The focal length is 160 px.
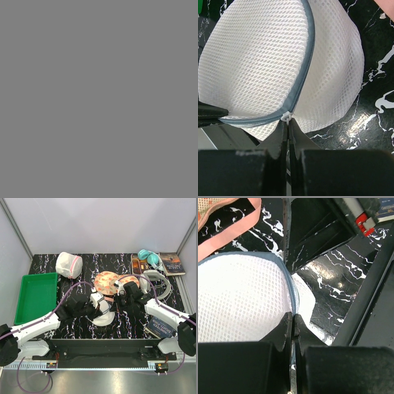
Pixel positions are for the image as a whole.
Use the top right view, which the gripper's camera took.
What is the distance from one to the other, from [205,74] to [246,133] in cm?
19.3

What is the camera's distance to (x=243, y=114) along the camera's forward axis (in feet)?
0.50

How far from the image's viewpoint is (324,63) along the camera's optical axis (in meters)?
0.15

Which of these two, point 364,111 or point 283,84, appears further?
point 364,111

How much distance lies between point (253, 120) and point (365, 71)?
148 millimetres

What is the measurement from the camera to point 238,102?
0.515 feet

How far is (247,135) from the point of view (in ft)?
1.12

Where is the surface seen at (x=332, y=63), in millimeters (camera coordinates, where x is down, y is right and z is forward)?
(-32, 34, 148)

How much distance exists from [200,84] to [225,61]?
0.144 feet

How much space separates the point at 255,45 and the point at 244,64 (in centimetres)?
2.3

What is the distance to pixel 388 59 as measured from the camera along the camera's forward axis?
188 mm

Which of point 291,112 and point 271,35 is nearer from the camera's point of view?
point 291,112

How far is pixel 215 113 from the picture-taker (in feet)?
0.47

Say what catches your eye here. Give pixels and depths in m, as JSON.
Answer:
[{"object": "bag", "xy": [272, 61], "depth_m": 0.151}]

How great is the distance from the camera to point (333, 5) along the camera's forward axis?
0.15m

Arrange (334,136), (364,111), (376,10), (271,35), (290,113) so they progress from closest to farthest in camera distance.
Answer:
(290,113) < (271,35) < (376,10) < (364,111) < (334,136)

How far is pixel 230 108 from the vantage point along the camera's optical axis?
0.522 ft

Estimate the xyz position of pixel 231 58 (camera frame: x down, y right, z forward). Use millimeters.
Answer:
(-43, -70, 171)
